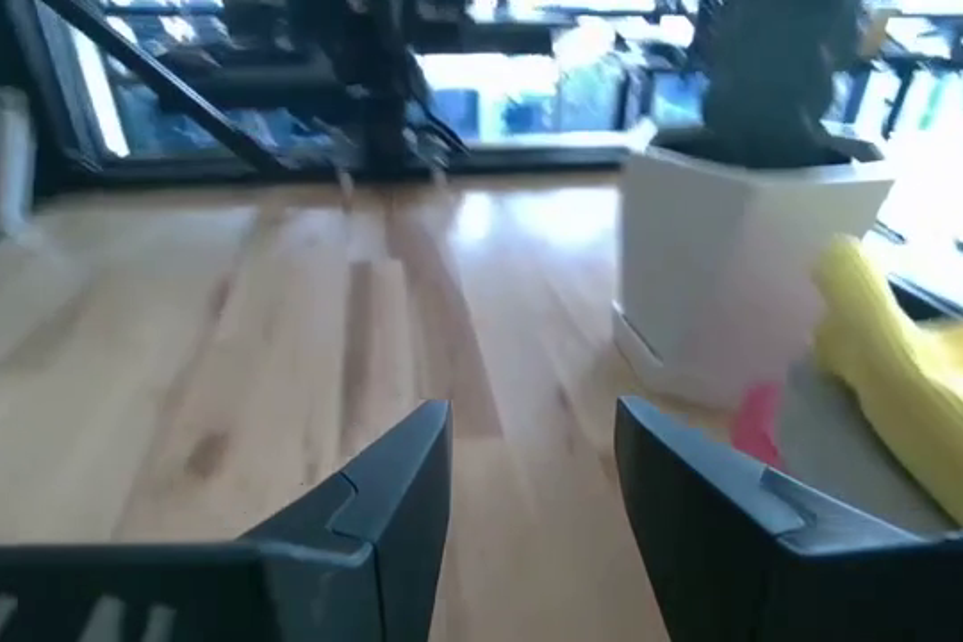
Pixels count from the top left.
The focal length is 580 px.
Q1. How far ahead, along the approach direction, is the yellow towel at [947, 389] from the gripper fingers?
A1. 3.8 centimetres more.

Q2. how far left or right do the fingers have to go to be in line with the yellow towel
A2. 11.1 centimetres right or so.

